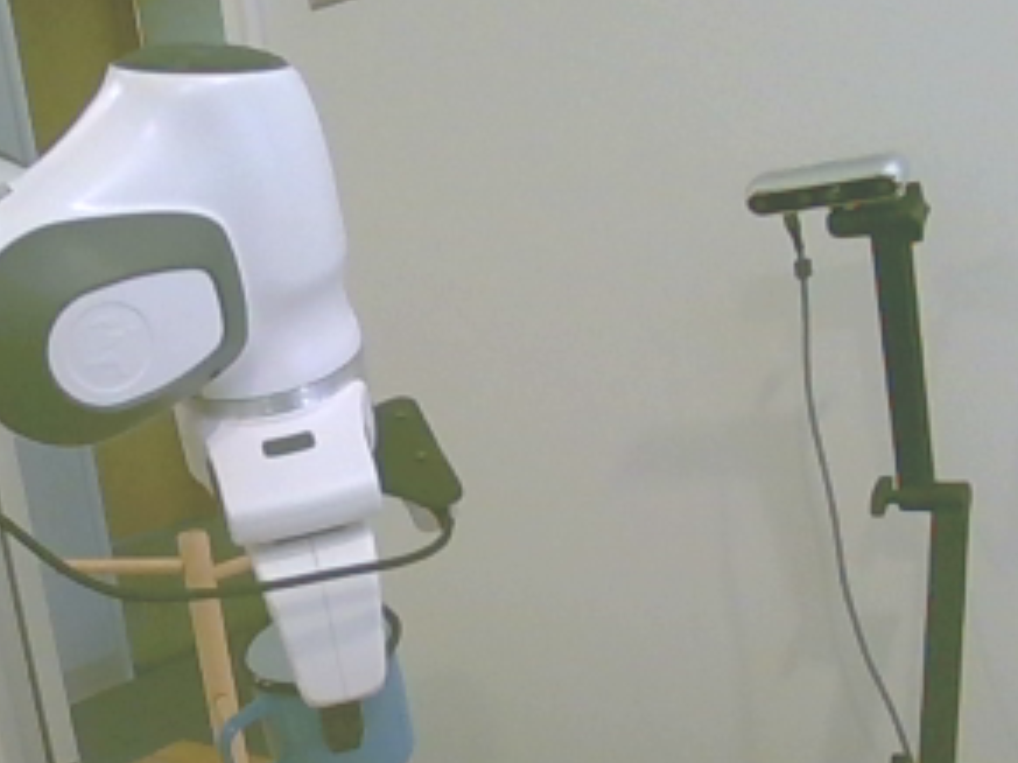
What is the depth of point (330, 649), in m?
0.568
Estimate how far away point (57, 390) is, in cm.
49.6
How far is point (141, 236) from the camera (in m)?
0.496
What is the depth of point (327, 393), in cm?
57.5
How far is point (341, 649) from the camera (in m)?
0.569
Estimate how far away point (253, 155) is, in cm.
51.8
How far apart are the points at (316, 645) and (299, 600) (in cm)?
2.2
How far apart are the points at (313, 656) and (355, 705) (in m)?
0.131
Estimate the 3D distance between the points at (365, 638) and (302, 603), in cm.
3.1
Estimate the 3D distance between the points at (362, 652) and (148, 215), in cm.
19.3
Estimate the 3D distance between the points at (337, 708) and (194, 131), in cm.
29.9
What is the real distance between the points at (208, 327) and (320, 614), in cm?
12.3
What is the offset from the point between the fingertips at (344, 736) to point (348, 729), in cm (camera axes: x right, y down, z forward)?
0.2, -0.5, -1.3
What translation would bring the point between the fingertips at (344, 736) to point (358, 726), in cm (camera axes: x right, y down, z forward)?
0.8, -0.7, -1.3
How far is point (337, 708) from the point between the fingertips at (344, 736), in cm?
3.1
